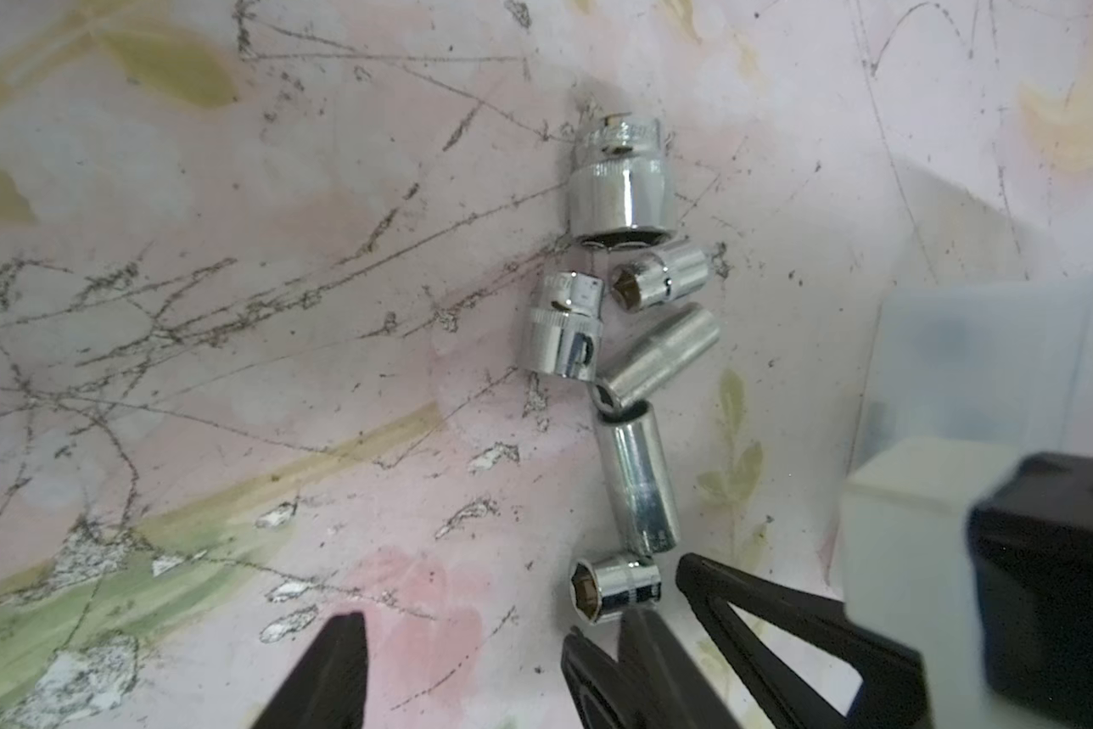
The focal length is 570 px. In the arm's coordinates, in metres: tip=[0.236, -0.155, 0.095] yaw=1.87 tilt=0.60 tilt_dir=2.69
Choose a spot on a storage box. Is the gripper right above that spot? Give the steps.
Storage box: at (1010, 356)
Spot straight below the gripper: (377, 495)
Offset right in the picture ≈ 0.217 m
Offset up in the picture ≈ 0.032 m
Picture right, in the arm's axes = (cos(yaw), sin(yaw)) = (cos(1.87), sin(1.87)) = (-0.295, 0.956)
Picture up, in the arm's axes = (-sin(yaw), cos(yaw)) = (-0.956, -0.295)
Move = offset right * picture right + offset up * picture up = 0.217 * (-0.295, 0.956) + 0.032 * (-0.956, -0.295) = (-0.095, 0.198) m
Target = tip + move = (0.236, -0.155) + (-0.095, 0.198) = (0.141, 0.043) m
Length of the move = sqrt((-0.095)^2 + 0.198^2) = 0.220 m
Lined up (within 0.02 m)? 0.220 >= 0.02, so no
